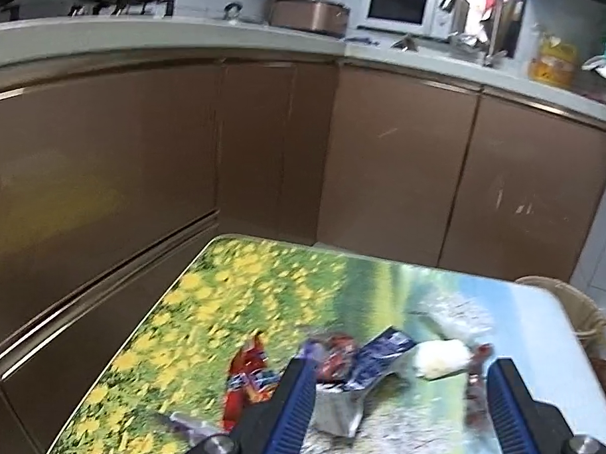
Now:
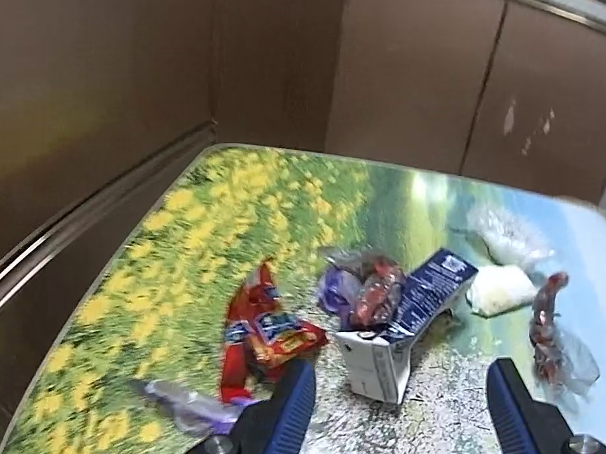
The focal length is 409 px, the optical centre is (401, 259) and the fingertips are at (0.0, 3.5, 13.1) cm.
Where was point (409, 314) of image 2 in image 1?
[362, 375]
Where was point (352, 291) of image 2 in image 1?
[322, 357]
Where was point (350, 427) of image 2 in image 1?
[315, 453]
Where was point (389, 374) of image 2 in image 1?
[344, 416]
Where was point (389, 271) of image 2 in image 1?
[346, 343]
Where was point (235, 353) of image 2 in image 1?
[234, 396]
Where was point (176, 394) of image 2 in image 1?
[190, 422]
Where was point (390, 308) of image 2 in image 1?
[345, 369]
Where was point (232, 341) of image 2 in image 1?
[233, 388]
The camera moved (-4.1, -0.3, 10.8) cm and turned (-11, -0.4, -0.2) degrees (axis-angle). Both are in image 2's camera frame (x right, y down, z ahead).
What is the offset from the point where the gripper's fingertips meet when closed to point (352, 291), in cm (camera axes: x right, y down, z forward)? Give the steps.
In image 1: (322, 357)
Lens distortion: too large to triangulate
Depth by eye ≈ 30.7 cm
Right of the camera = (x - centre x) * depth / focal length = (352 - 401) * 30.7 / 409 = -3.7 cm
Down from the camera = (y - centre y) * depth / focal length = (291 - 259) * 30.7 / 409 = 2.4 cm
From the fingertips = (right, down, depth) - fingertips = (-3.7, 2.4, 30.7) - (0.0, 3.5, 13.1) = (-3.7, -1.1, 17.6) cm
If I closed now, would that point be between the fingertips? no
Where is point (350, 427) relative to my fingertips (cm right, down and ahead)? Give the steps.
In image 1: (315, 453)
Lens distortion: too large to triangulate
Depth by eye ≈ 25.1 cm
Right of the camera ≈ -3.4 cm
Down from the camera ≈ 11.0 cm
From the fingertips = (right, down, depth) - fingertips = (-3.4, 11.0, 25.1) - (0.0, 3.5, 13.1) = (-3.4, 7.5, 12.0) cm
If I closed now, would that point be between the fingertips? no
